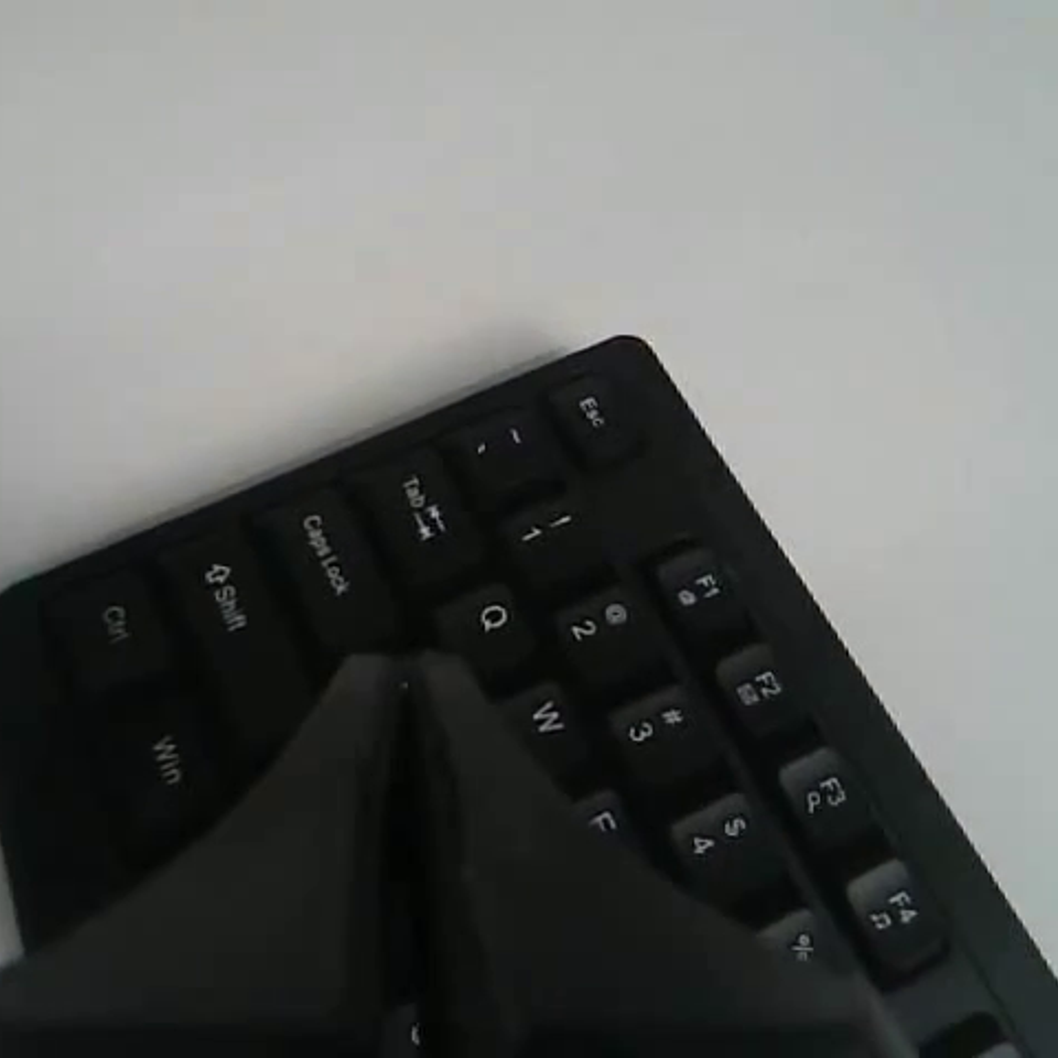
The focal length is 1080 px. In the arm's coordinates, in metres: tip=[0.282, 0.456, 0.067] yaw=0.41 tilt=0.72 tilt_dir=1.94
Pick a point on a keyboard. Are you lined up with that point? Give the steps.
Keyboard: at (554, 530)
Going straight down, the gripper lands at: (373, 828)
Gap right in the image ~ 0.031 m
Gap up in the image ~ 0.051 m
Image right, in the arm's axes = (cos(yaw), sin(yaw)) = (cos(0.41), sin(0.41)) = (0.917, 0.399)
Image up, in the arm's axes = (-sin(yaw), cos(yaw)) = (-0.399, 0.917)
Move = gap right * image right + gap up * image up = 0.031 * (0.917, 0.399) + 0.051 * (-0.399, 0.917) = (0.008, 0.059) m
Goal = tip + move = (0.282, 0.456) + (0.008, 0.059) = (0.290, 0.515) m
Length of the move = sqrt(0.008**2 + 0.059**2) = 0.060 m
Lined up (within 0.02 m)? 0.060 >= 0.02, so no
